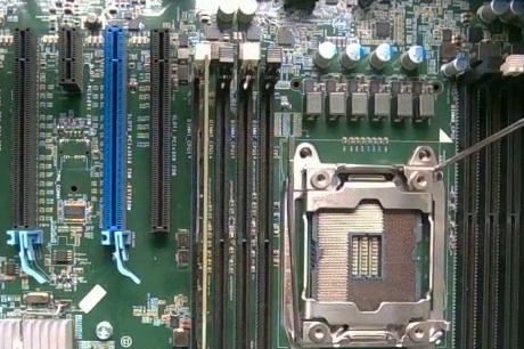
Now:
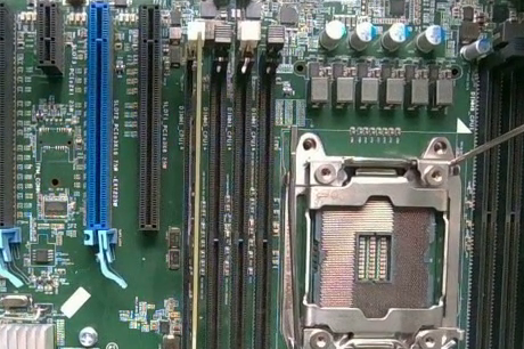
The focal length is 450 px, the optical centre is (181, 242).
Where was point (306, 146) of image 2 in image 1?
[303, 154]
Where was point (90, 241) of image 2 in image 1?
[107, 241]
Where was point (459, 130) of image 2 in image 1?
[441, 140]
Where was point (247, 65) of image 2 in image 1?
[249, 82]
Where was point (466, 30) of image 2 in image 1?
[445, 50]
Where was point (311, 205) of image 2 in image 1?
[308, 208]
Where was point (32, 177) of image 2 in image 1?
[53, 184]
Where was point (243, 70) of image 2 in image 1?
[244, 86]
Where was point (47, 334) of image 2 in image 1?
[67, 328]
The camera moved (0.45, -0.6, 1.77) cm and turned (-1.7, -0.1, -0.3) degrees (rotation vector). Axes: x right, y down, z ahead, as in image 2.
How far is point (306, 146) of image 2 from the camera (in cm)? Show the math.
Same point in image 1: (303, 154)
Lens distortion: small
Without the rotation = (303, 154) rotated by (1.7, 0.1, 0.3) degrees = (305, 141)
Shift in y = 141 - 146 = -5 px, too small to triangulate
Depth ≈ 19.4 cm
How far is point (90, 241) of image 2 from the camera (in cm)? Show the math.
Same point in image 1: (107, 241)
Lens distortion: small
Without the rotation = (107, 241) rotated by (1.7, 0.1, 0.3) degrees = (108, 227)
Shift in x = 108 - 90 = 18 px
Pixels from centre = 108 - 181 = -73 px
Depth = (focal length * move right - pixels from centre * move ahead) / shift = (450 * 0.45 - (-73) * 1.77) / 18 = (202.5 - (-129.21)) / 18 = 331.71 / 18 = 18.4 cm
